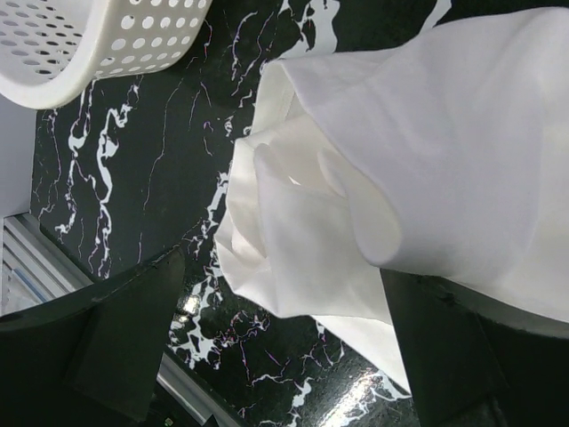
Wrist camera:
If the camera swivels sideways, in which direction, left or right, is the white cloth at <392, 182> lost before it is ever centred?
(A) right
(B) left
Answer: (B)
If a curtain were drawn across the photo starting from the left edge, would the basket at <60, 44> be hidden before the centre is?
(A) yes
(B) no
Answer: (A)
